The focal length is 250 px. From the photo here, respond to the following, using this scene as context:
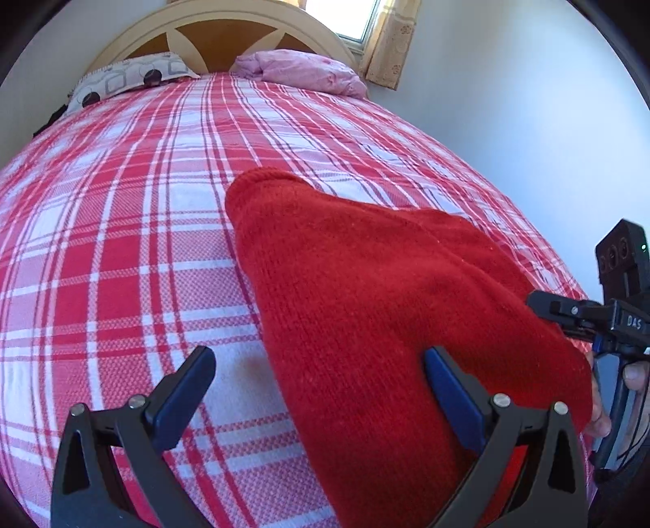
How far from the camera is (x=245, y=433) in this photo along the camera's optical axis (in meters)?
0.10

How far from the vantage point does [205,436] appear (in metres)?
0.09

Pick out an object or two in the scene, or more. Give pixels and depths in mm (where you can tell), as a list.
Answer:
- red-and-white plaid bedspread (121, 243): 142 mm
- arched headboard (228, 24)
- pink pillow (300, 68): 774 mm
- grey patterned pillow (125, 77)
- curtain (392, 44)
- red knit garment (386, 305): 110 mm

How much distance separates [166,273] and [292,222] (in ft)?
0.30

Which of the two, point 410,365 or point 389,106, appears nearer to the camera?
point 410,365

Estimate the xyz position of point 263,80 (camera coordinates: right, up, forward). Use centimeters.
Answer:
(-21.7, 79.0, 75.1)

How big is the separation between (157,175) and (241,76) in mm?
1028

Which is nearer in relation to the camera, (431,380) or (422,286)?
(431,380)

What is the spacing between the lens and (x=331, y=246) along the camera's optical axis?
0.417 ft

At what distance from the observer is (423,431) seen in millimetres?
77

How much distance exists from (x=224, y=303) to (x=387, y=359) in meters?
0.10

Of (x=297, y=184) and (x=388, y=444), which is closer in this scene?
(x=388, y=444)

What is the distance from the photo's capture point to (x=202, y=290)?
143 millimetres

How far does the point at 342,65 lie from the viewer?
96.1 cm

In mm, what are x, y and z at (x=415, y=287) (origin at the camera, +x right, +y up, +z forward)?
(52, -5, 125)

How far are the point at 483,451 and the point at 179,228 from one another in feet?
0.70

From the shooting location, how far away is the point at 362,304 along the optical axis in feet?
0.35

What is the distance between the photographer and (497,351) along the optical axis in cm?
10.9
